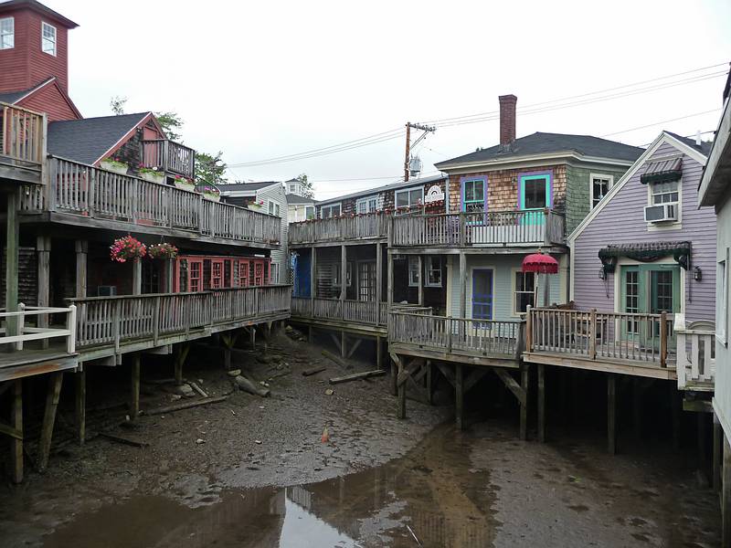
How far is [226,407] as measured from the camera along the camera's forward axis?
613 inches

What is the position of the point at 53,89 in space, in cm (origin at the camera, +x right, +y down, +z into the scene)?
(-1205, -715, 2073)

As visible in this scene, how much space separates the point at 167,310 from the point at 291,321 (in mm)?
10537

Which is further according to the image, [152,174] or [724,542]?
[152,174]

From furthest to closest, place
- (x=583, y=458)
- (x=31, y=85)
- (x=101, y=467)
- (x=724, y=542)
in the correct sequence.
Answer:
1. (x=31, y=85)
2. (x=583, y=458)
3. (x=101, y=467)
4. (x=724, y=542)

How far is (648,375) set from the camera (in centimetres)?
1194

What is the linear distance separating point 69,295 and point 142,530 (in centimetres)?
896

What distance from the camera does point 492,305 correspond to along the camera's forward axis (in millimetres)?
19484

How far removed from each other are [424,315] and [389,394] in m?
4.01

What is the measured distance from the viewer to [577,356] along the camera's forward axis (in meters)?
13.1

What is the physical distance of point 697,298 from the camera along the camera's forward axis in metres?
14.4

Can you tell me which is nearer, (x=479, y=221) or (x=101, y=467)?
(x=101, y=467)

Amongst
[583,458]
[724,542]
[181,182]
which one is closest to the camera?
[724,542]

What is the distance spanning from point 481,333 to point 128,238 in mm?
11587

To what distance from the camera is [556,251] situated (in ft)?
56.1

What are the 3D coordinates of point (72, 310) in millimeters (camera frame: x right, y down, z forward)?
(-5710, 704, 10469)

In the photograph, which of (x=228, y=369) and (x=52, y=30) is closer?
(x=228, y=369)

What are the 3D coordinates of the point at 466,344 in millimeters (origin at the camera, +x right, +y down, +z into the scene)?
(2966, 2080, 15773)

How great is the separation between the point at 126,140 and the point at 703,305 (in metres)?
18.0

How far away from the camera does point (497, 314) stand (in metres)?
19.3

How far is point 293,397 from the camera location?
17.6 metres

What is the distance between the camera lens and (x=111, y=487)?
11.0 m

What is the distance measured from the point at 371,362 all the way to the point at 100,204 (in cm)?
1289
